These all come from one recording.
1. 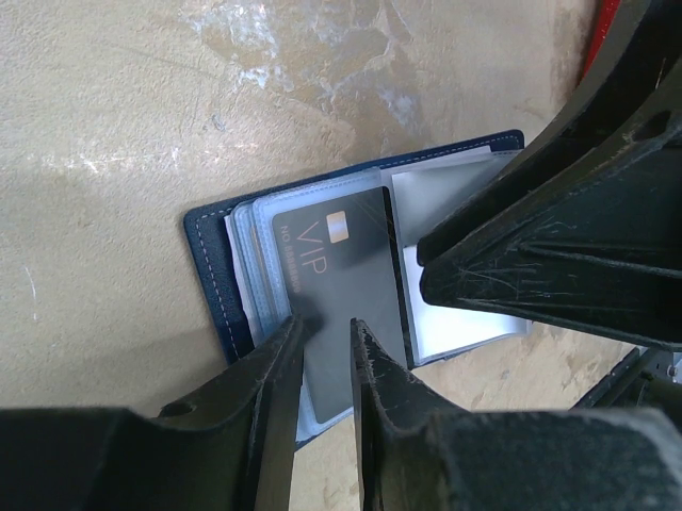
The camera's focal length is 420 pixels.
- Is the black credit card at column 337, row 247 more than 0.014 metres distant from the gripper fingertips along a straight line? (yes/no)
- yes
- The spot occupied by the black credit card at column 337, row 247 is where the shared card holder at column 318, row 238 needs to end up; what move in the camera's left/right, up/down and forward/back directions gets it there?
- 0.007 metres right, 0.003 metres down and 0.005 metres forward
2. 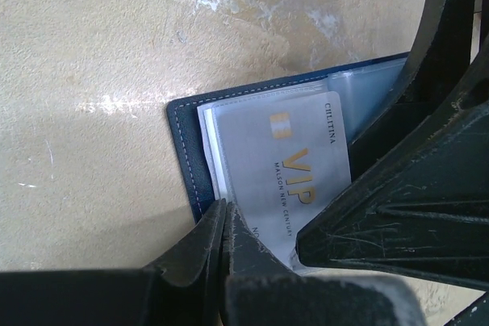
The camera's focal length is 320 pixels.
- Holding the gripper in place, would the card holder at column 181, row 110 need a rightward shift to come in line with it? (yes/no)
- yes
